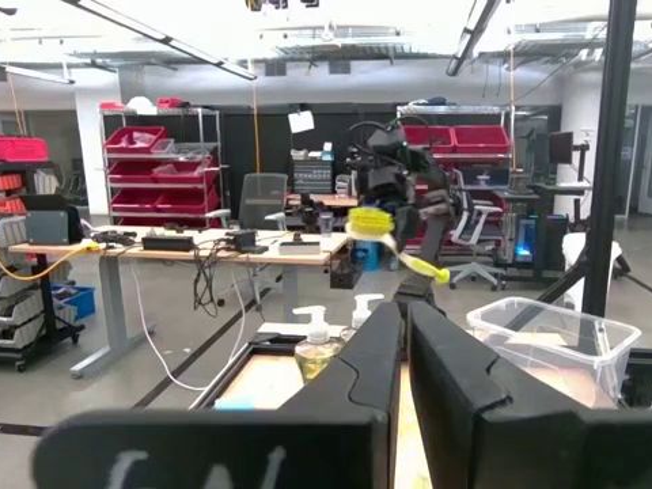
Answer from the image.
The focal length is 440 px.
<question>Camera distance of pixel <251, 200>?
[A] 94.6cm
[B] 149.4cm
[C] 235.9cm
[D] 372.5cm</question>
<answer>D</answer>
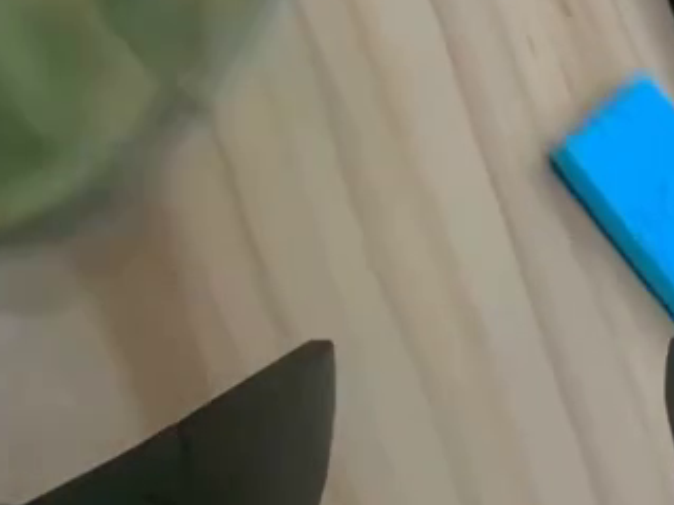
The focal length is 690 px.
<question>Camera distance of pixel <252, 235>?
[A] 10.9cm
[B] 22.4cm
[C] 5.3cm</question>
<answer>B</answer>
